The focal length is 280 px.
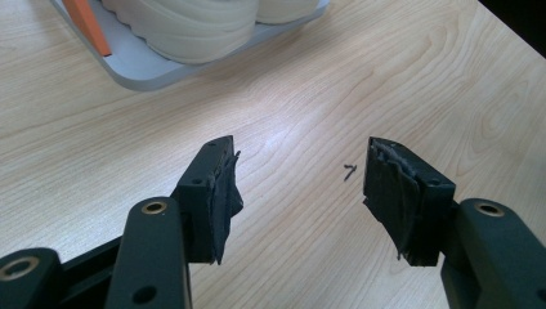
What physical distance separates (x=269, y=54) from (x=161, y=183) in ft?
0.499

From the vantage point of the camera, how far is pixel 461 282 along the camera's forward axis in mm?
67

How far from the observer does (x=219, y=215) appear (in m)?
0.085

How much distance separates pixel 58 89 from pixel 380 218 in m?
0.209

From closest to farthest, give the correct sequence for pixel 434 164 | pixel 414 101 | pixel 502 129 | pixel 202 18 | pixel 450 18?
pixel 202 18, pixel 434 164, pixel 414 101, pixel 502 129, pixel 450 18

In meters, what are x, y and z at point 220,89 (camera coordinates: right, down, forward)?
(-0.042, -0.052, 0.222)

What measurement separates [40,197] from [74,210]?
0.019 m

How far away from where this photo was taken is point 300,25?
0.290m

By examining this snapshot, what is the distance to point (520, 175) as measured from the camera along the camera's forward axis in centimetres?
29.1

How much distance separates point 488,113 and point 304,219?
27.8 centimetres

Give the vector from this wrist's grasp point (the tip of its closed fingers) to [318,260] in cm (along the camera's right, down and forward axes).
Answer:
(2.1, 6.3, 7.2)

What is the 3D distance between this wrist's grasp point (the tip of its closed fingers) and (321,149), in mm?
117

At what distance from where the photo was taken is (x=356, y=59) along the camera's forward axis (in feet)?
0.958

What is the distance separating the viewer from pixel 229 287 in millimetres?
162

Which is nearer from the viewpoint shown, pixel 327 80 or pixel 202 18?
pixel 202 18

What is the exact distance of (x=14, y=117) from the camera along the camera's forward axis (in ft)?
0.548

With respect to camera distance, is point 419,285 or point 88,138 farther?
point 419,285

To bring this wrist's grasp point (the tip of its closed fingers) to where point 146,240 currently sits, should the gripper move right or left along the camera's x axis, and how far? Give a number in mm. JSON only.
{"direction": "left", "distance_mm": 37}

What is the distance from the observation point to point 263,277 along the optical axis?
17.0cm

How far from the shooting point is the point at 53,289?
5.3 centimetres

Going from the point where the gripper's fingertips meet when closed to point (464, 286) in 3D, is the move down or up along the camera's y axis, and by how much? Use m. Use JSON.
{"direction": "down", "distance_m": 0.024}

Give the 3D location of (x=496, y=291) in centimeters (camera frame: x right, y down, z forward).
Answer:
(4.1, 2.5, 5.1)

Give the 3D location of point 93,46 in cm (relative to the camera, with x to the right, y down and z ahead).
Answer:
(-12.5, -7.5, 19.3)

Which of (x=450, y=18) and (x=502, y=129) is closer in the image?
(x=502, y=129)

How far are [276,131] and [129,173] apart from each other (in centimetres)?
10.7

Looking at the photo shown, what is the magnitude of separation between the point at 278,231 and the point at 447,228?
4.85 inches

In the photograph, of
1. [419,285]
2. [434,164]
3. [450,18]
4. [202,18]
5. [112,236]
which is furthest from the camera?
[450,18]
